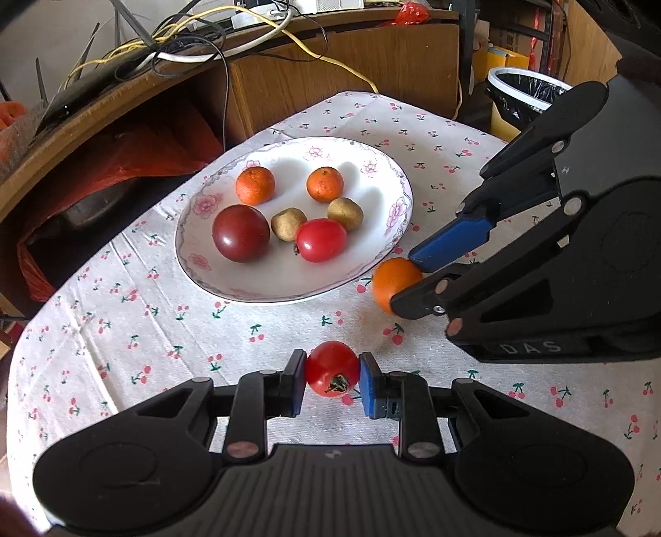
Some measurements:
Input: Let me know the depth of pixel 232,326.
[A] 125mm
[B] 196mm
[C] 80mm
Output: [B]
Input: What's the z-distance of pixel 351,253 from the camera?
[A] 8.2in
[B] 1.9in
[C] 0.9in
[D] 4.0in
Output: [A]
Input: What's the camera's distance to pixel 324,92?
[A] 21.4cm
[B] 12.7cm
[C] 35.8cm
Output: [C]
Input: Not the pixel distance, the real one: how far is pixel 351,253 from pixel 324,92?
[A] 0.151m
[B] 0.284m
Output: [B]
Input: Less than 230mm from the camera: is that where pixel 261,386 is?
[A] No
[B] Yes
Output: [B]
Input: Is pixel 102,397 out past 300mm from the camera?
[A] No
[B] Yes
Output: [A]
